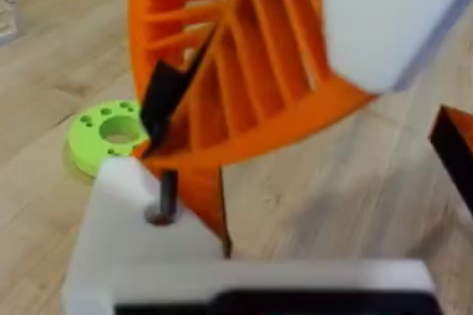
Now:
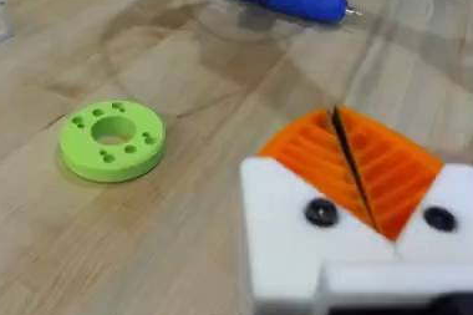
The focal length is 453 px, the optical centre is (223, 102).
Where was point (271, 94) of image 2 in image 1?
hidden
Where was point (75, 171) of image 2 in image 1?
[83, 169]
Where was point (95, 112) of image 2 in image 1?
[103, 111]
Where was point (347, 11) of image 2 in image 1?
hidden
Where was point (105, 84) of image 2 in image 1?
[113, 83]
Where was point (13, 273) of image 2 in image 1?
[21, 269]
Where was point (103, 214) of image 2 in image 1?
hidden
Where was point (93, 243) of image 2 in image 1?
hidden
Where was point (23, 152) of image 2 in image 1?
[31, 150]
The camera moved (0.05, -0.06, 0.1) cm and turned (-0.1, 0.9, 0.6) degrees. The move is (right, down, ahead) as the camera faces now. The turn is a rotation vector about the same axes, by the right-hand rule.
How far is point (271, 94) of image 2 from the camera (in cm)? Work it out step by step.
In image 1: hidden, so can't triangulate
Depth by eye ≈ 48.4 cm
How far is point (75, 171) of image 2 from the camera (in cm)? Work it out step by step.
In image 1: (83, 169)
Lens distortion: small
Without the rotation = (83, 169) rotated by (0.1, -0.9, -0.6) degrees = (76, 170)
Parallax in x = 76 − 75 = 1 px, too small to triangulate
Depth by eye ≈ 36.7 cm
